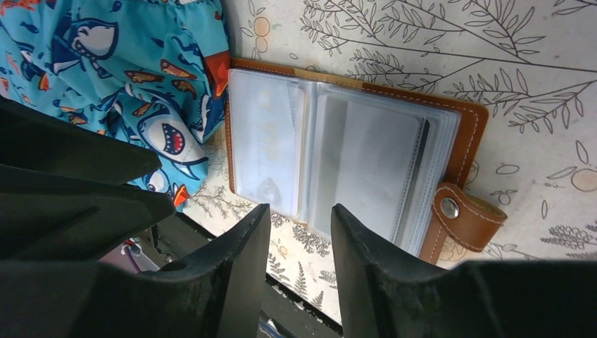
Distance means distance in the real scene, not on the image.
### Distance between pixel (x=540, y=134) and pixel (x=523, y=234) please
Somewhere around 4.7 centimeters.

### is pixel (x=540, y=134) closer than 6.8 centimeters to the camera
No.

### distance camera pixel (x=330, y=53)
I'd estimate 16.0 centimeters.

